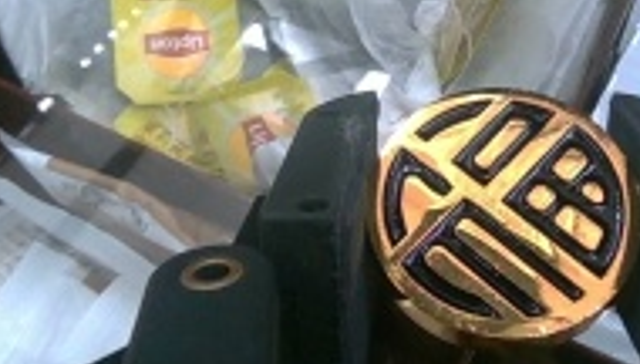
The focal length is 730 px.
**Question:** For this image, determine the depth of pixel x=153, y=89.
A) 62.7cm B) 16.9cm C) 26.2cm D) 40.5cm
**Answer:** B

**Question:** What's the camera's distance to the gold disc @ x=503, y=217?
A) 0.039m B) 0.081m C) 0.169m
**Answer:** B

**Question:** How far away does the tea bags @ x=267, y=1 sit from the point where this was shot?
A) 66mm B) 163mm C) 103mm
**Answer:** B

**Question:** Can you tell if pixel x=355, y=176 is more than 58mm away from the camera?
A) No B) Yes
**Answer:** B

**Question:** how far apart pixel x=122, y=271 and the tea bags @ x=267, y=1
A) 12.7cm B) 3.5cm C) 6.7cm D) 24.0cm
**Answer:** C

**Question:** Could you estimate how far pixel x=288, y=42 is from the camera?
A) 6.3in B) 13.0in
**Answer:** A

